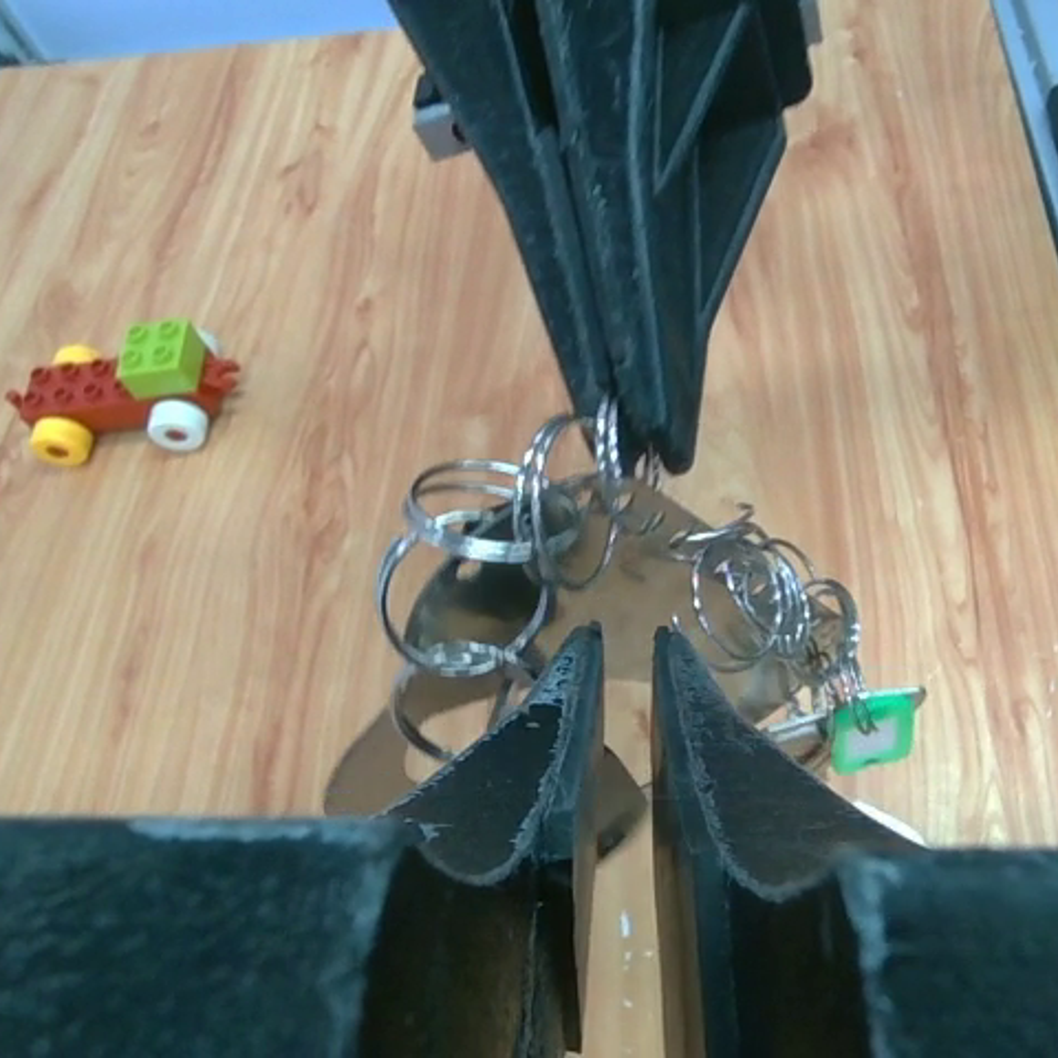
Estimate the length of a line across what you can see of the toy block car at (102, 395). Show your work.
Physical span ≈ 11.1 cm
Edges: (15, 407), (236, 378)
Span in pixels = sqrt((236 - 15)^2 + (407 - 378)^2) = 223 px
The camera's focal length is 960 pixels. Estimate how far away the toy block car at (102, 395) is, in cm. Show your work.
Distance from the camera = focal length * physical span / span in pixels = 960 * 11.1 / 223 = 47.8 cm
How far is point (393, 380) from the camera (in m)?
0.498
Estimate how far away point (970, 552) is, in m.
0.409
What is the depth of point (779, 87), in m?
0.172
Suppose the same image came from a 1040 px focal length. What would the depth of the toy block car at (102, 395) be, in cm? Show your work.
Distance from the camera = focal length * physical span / span in pixels = 1040 * 11.1 / 223 = 51.8 cm
